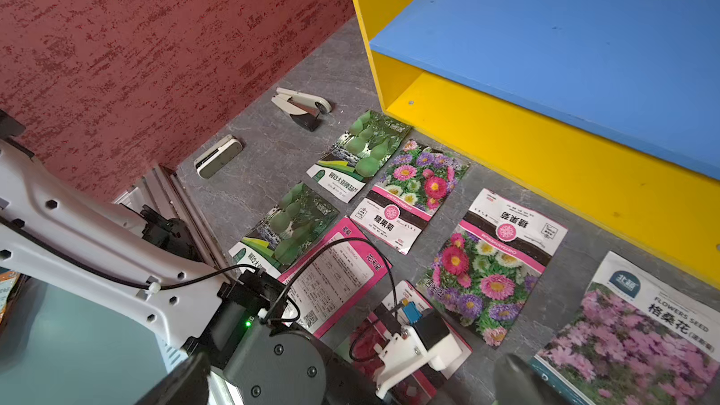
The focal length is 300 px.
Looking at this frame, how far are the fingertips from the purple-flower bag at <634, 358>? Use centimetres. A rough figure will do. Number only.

36

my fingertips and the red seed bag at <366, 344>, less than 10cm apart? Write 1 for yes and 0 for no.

0

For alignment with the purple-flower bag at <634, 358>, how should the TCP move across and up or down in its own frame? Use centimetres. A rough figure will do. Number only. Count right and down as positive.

[28, 17]

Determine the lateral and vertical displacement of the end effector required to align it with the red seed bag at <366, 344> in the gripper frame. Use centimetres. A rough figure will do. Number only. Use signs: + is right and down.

[3, 24]

